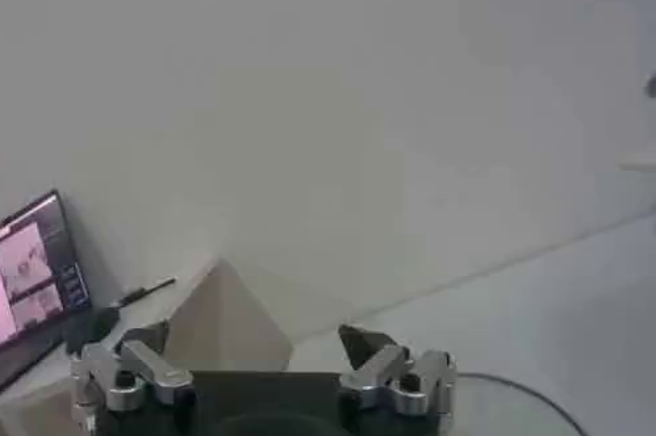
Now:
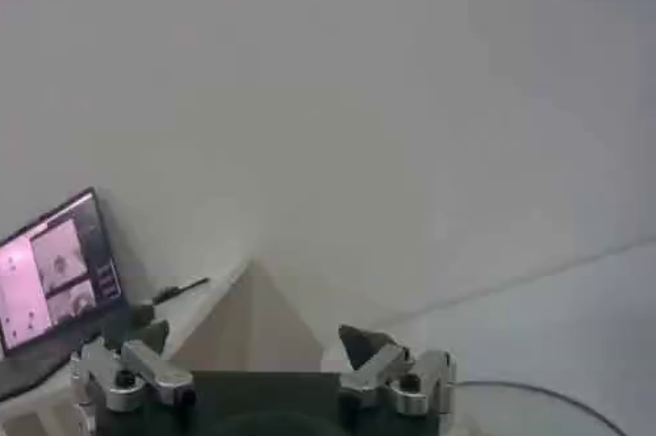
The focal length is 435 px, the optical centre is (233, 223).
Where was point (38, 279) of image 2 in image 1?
[2, 284]
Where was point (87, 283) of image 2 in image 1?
[52, 286]
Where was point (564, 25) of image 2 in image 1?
[517, 25]
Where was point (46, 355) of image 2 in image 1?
[10, 362]
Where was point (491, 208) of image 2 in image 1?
[452, 203]
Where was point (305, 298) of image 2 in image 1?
[274, 297]
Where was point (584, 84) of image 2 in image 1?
[536, 82]
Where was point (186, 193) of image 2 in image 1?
[152, 193]
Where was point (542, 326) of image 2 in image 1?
[501, 317]
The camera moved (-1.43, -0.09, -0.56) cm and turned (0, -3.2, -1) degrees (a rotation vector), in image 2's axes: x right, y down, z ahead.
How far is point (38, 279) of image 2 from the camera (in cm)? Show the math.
Same point in image 1: (2, 284)
Lens distortion: small
With the camera's turn undone = (2, 284) rotated by (0, 3.2, 1) degrees = (31, 279)
Shift in x = 31 − 38 = -7 px, too small to triangulate
Estimated depth ≈ 89.6 cm
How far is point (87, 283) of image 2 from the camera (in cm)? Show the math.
Same point in image 1: (52, 286)
Lens distortion: small
With the camera's turn undone = (52, 286) rotated by (0, 3.2, 1) degrees = (79, 282)
Shift in x = 79 − 87 = -8 px, too small to triangulate
Estimated depth ≈ 83.5 cm
